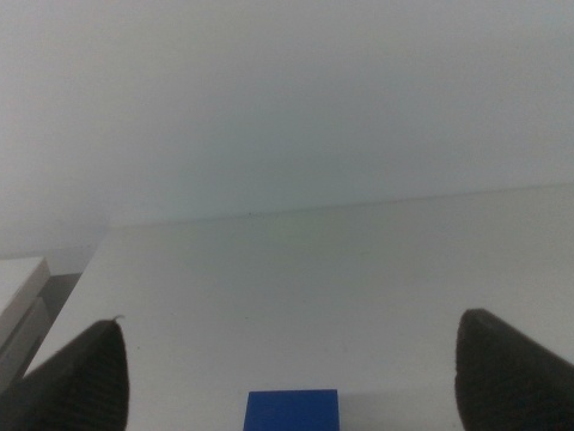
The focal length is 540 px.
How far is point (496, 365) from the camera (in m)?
0.10
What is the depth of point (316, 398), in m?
0.30
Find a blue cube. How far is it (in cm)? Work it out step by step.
Position in the image: (282, 411)
Edges: (246, 410), (337, 410)
Size in pixels = 337 - 246 = 91 px
Actual size ≈ 4.9 cm
Depth = focal length · actual size / size in pixels = 540 · 4.9 / 91 = 29.1 cm
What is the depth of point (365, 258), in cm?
53.5
